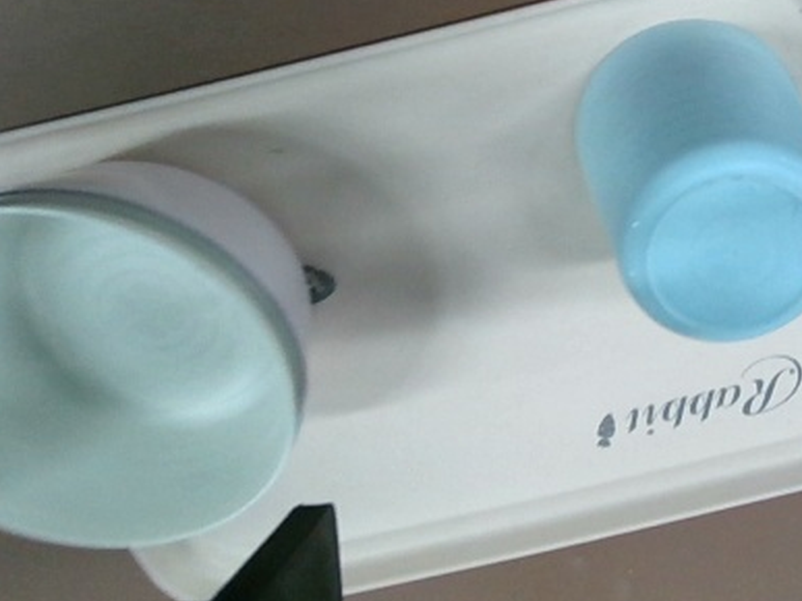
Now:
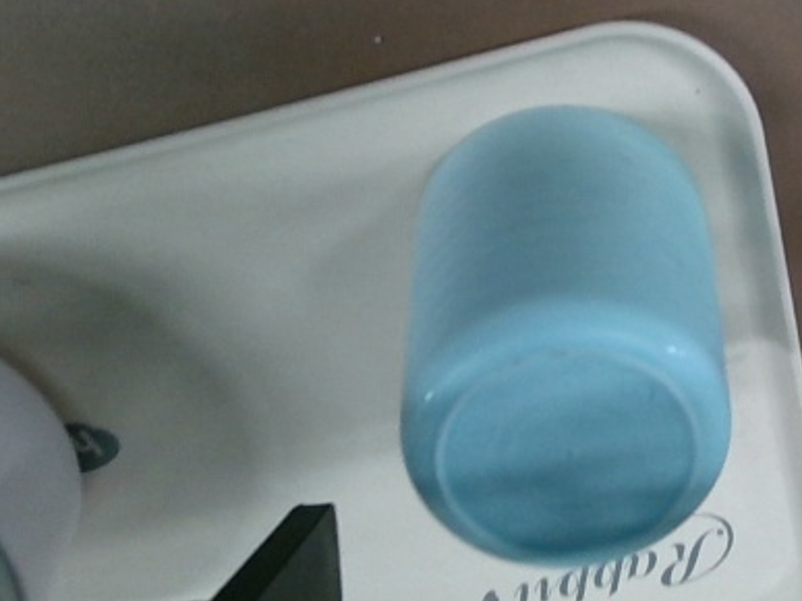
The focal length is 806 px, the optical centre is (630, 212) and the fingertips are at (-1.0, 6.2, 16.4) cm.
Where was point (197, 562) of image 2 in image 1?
[389, 380]
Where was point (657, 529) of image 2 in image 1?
[789, 313]
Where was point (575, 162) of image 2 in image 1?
[722, 58]
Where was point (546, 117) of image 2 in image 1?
[687, 27]
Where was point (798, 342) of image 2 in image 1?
out of view
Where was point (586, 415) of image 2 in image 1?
[748, 226]
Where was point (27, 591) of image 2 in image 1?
[309, 370]
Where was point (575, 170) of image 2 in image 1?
[724, 63]
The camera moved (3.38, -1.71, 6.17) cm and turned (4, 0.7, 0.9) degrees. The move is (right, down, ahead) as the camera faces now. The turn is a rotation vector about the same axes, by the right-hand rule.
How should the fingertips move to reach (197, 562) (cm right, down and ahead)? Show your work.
Same point in image 1: (389, 380)
Lens distortion: small
Corrected for the turn = (389, 380) rotated by (-4, -0.7, -0.9) degrees = (377, 444)
Shift in x = 377 - 197 = 180 px
Pixels from centre = 377 - 630 = -253 px
Depth = (focal length × move right - pixels from centre × move ahead) / shift = (806 × 3.38 - (-253) × 6.17) / 180 = (2724.28 - (-1561.01)) / 180 = 4285.29 / 180 = 23.8 cm
Right of the camera ≈ -12.9 cm
Down from the camera ≈ 10.5 cm
From the fingertips = (right, down, depth) - fingertips = (-12.9, 10.5, 23.8) - (-1.0, 6.2, 16.4) = (-11.9, 4.3, 7.4) cm
If I closed now, would that point be between the fingertips? no
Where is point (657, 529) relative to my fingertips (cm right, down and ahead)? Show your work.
Same point in image 1: (789, 313)
Lens distortion: small
Corrected for the turn = (789, 313) rotated by (-4, -0.7, -0.9) degrees = (783, 368)
Shift in y = 368 - 529 = -161 px
Pixels from centre = 368 - 212 = 156 px
Depth = (focal length × move down - pixels from centre × move ahead) / shift = (806 × (-1.71) - 156 × 6.17) / (-161) = (-1378.26 - 962.52) / (-161) = -2340.78 / (-161) = 14.5 cm
Right of the camera = (x - centre x) × depth / focal length = (657 - 630) × 14.5 / 806 = 0.5 cm
Down from the camera = (y - centre y) × depth / focal length = (529 - 212) × 14.5 / 806 = 5.7 cm
From the fingertips = (right, down, depth) - fingertips = (0.5, 5.7, 14.5) - (-1.0, 6.2, 16.4) = (1.5, -0.5, -1.9) cm
If I closed now, would that point be between the fingertips? yes
